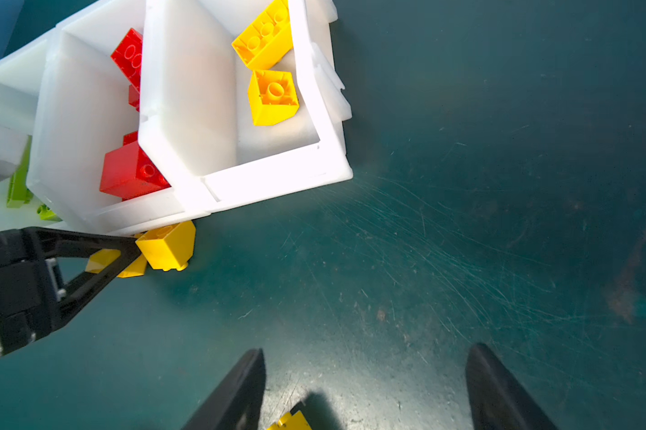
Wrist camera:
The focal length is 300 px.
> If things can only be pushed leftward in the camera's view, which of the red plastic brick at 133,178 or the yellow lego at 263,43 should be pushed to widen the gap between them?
the red plastic brick
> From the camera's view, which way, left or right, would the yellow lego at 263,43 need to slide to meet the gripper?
right
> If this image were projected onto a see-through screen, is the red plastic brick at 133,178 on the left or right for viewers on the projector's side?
left
